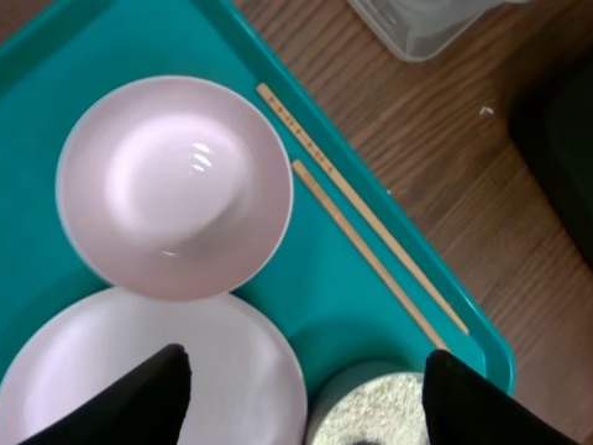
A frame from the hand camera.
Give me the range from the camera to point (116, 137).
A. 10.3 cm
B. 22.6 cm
B. 22.6 cm

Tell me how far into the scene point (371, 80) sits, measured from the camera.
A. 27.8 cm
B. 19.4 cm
A. 27.8 cm

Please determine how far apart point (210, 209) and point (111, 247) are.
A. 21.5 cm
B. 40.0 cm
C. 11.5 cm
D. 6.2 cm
D. 6.2 cm

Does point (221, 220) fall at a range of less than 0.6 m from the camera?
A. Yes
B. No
A. Yes

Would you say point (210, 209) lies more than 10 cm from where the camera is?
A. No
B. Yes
B. Yes

